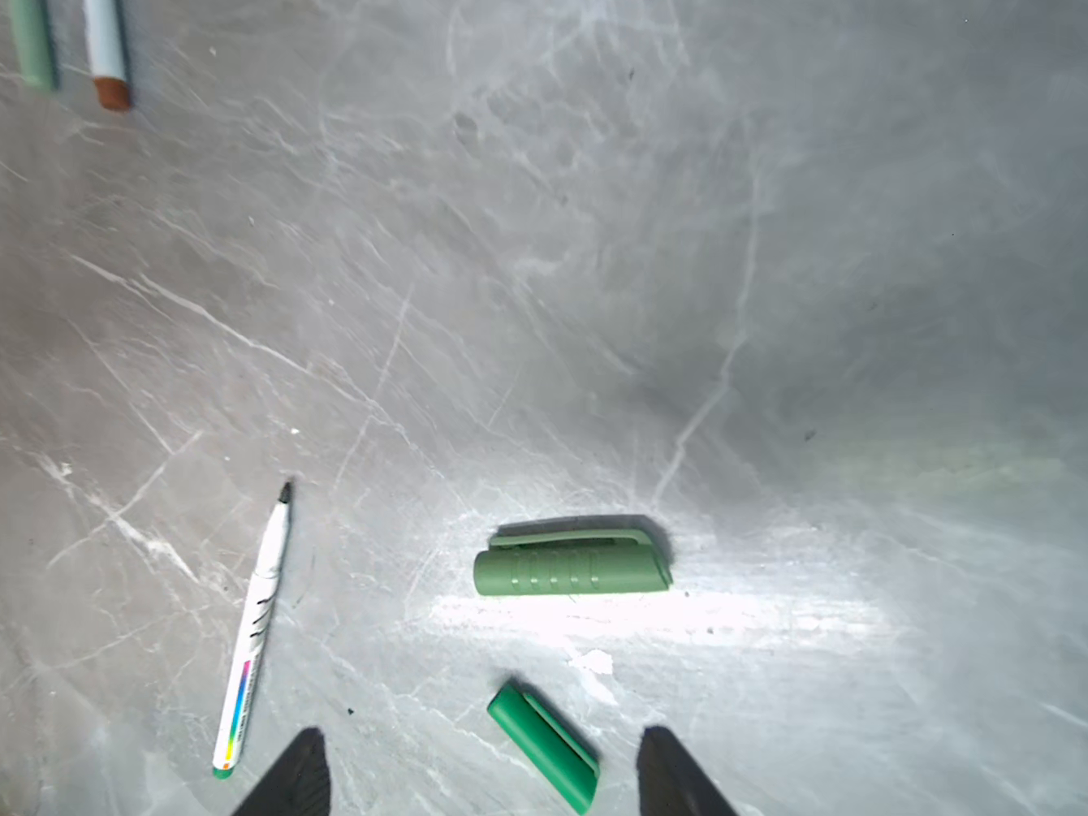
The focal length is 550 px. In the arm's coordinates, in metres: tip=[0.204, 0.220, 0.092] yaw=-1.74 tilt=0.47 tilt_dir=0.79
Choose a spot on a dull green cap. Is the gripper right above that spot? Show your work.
Dull green cap: pixel (570, 564)
Spot straight below the gripper: (581, 583)
Offset right in the image ≈ -0.004 m
Offset up in the image ≈ 0.004 m
Image right, in the arm's axes = (cos(yaw), sin(yaw)) = (cos(-1.74), sin(-1.74)) = (-0.168, -0.986)
Image up, in the arm's axes = (-sin(yaw), cos(yaw)) = (0.986, -0.168)
Move = offset right × image right + offset up × image up = -0.004 × (-0.168, -0.986) + 0.004 × (0.986, -0.168) = (0.005, 0.003) m
Goal = tip + move = (0.204, 0.220) + (0.005, 0.003) = (0.209, 0.223) m
Distance to move = √(0.005² + 0.003²) = 0.006 m
Lined up (within 0.02 m)? 0.006 < 0.02, so yes
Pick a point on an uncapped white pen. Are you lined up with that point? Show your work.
Uncapped white pen: pixel (258, 628)
Spot straight below the gripper: (581, 583)
Offset right in the image ≈ -0.127 m
Offset up in the image ≈ -0.042 m
Image right, in the arm's axes = (cos(yaw), sin(yaw)) = (cos(-1.74), sin(-1.74)) = (-0.168, -0.986)
Image up, in the arm's axes = (-sin(yaw), cos(yaw)) = (0.986, -0.168)
Move = offset right × image right + offset up × image up = -0.127 × (-0.168, -0.986) + (-0.042) × (0.986, -0.168) = (-0.020, 0.132) m
Goal = tip + move = (0.204, 0.220) + (-0.020, 0.132) = (0.184, 0.352) m
Distance to move = √((-0.020)² + 0.132²) = 0.134 m
Lined up (within 0.02 m)? 0.134 ≥ 0.02, so no
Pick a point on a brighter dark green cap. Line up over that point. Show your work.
Brighter dark green cap: pixel (545, 749)
Spot straight below the gripper: (581, 583)
Offset right in the image ≈ -0.010 m
Offset up in the image ≈ -0.056 m
Image right, in the arm's axes = (cos(yaw), sin(yaw)) = (cos(-1.74), sin(-1.74)) = (-0.168, -0.986)
Image up, in the arm's axes = (-sin(yaw), cos(yaw)) = (0.986, -0.168)
Move = offset right × image right + offset up × image up = -0.010 × (-0.168, -0.986) + (-0.056) × (0.986, -0.168) = (-0.054, 0.019) m
Goal = tip + move = (0.204, 0.220) + (-0.054, 0.019) = (0.150, 0.239) m
Distance to move = √((-0.054)² + 0.019²) = 0.057 m
Already lined up (within 0.02 m)? 0.057 ≥ 0.02, so no
